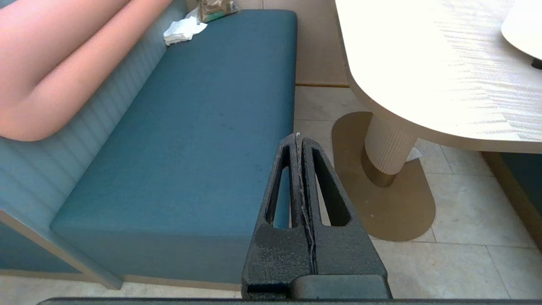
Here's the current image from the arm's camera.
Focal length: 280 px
**Looking at this photo, would you say the teal bench seat at pixel (203, 126) is nearer to the camera than the surface at (507, 241)?
A: Yes
B: No**
A

**The surface at (60, 216) further away than the surface at (527, 228)?
A: No
B: Yes**
A

**Am I right that the surface at (473, 176) is closer to the camera than the surface at (41, 278), or not?
A: No
B: Yes**
A

**How far is the teal bench seat at pixel (203, 126) to the surface at (67, 212)?
A: 15 in
B: 9 in**
A

**Guess how far the surface at (48, 15) is from the lens.
A: 22 in
B: 33 in**
A

**depth of the surface at (67, 212)
A: 24 in
B: 13 in**
A

**How far would I have to move to get from the surface at (60, 216) to the surface at (48, 15) in a straight line?
A: 8 in
B: 16 in**
B

**From the surface at (527, 228), how far is the surface at (473, 176)?
A: 11 in
B: 17 in**
A

